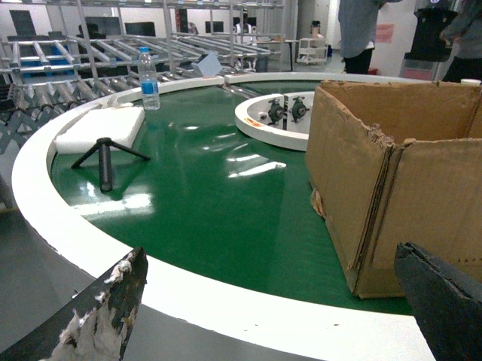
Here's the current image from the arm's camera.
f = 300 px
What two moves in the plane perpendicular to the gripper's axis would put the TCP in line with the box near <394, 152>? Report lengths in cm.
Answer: right 12.0 cm, down 3.9 cm
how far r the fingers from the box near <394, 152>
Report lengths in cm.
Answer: 21.2 cm
